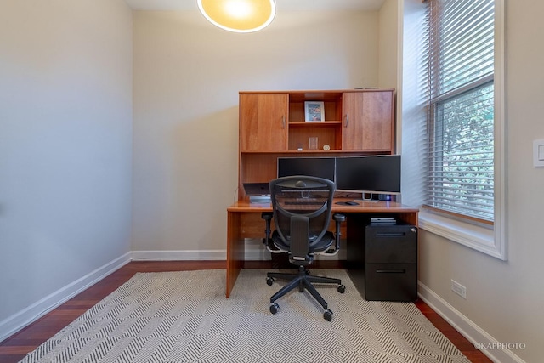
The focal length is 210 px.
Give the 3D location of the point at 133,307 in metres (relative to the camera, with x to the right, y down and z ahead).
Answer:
(-1.11, 1.01, 1.68)

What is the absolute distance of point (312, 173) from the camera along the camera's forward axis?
7.48 feet

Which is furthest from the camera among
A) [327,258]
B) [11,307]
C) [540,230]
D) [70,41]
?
[327,258]

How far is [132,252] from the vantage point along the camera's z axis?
8.43 ft

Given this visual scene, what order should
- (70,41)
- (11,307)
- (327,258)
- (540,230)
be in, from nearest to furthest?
(540,230) < (11,307) < (70,41) < (327,258)

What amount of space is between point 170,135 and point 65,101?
37.4 inches

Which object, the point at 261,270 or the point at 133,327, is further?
the point at 261,270

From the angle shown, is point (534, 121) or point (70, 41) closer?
point (534, 121)

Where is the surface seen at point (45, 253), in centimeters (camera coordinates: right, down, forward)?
(-173, 55, 159)

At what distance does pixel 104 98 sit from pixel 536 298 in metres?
3.52

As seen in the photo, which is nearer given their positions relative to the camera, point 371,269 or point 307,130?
point 371,269

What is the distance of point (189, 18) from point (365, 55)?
7.15ft

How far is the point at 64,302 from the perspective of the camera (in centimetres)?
172

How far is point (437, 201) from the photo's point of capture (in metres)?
1.83

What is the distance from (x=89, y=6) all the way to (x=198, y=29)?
102 centimetres

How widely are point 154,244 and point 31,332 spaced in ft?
3.98

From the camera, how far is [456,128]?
5.47ft

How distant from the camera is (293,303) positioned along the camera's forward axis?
171cm

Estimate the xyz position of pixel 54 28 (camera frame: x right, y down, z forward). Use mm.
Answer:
(-1731, -1219, 1665)

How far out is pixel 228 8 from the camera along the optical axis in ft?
4.39

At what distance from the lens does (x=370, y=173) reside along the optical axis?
6.73ft

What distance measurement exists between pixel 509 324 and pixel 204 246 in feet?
8.43

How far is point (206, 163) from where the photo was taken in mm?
2572
